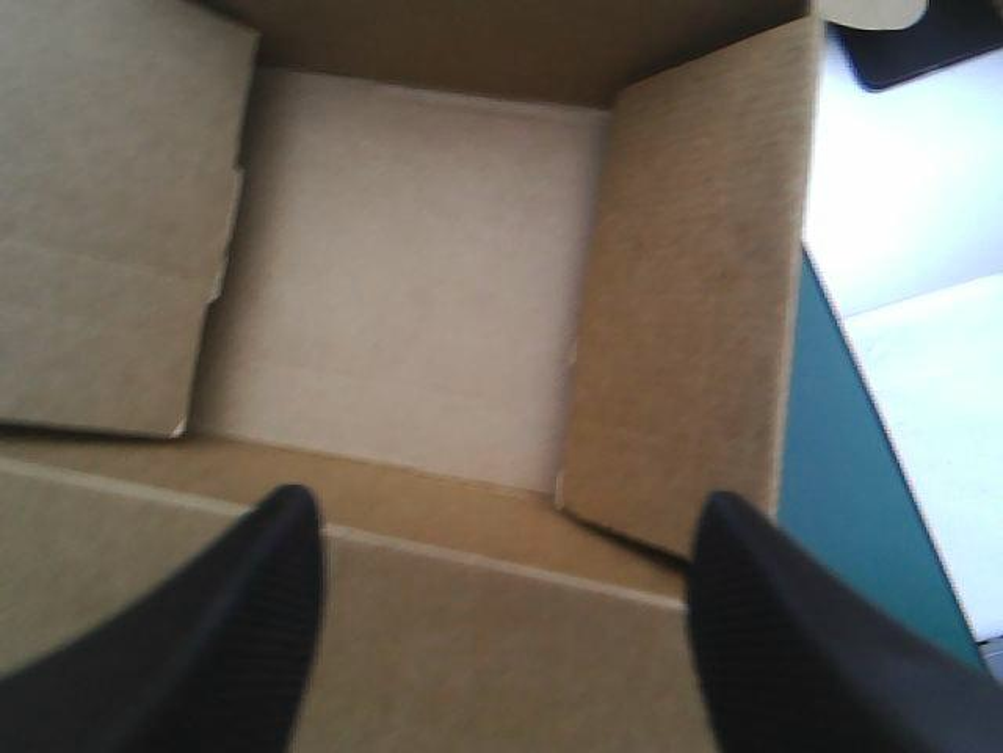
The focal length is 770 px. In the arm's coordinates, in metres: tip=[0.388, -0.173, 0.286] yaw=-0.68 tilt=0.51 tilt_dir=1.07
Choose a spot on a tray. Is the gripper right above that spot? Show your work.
Tray: pixel (408, 267)
Spot straight below the gripper: (547, 484)
Gap right in the picture ~ -0.065 m
Gap up in the picture ~ 0.096 m
Picture right, in the arm's axes = (cos(yaw), sin(yaw)) = (cos(-0.68), sin(-0.68)) = (0.778, -0.629)
Picture up, in the arm's axes = (-sin(yaw), cos(yaw)) = (0.629, 0.778)
Move = gap right * picture right + gap up * picture up = -0.065 * (0.778, -0.629) + 0.096 * (0.629, 0.778) = (0.010, 0.116) m
New position = tip + move = (0.388, -0.173) + (0.010, 0.116) = (0.398, -0.057) m
Length of the move = sqrt(0.010**2 + 0.116**2) = 0.116 m
Lined up (within 0.02 m)? 0.116 >= 0.02, so no
